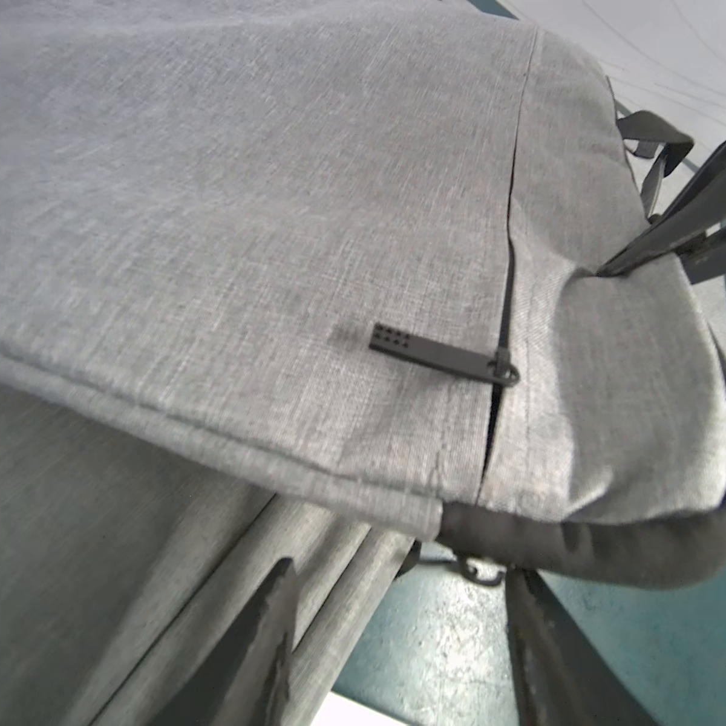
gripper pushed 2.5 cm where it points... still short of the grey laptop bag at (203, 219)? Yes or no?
Yes.

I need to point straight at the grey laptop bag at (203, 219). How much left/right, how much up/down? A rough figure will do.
6 cm to the left / 7 cm up.

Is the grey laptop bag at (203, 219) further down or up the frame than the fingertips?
Up.

